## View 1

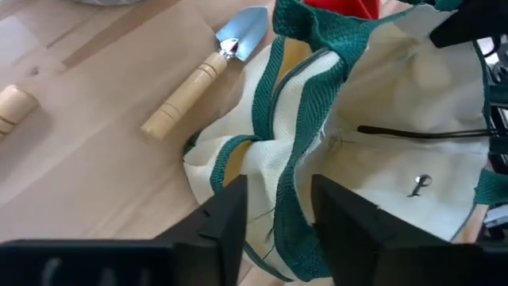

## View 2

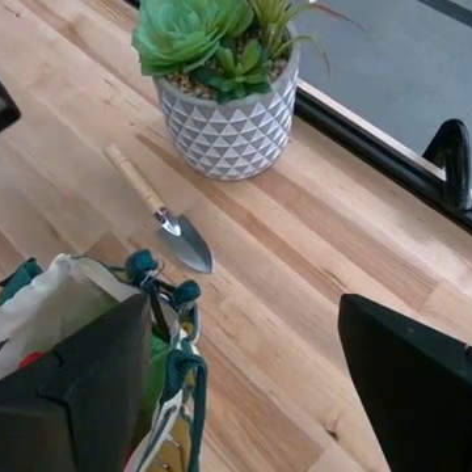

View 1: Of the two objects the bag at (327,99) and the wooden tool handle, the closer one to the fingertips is the bag.
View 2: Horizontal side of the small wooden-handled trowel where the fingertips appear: right
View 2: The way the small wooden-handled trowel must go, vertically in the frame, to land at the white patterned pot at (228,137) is up.
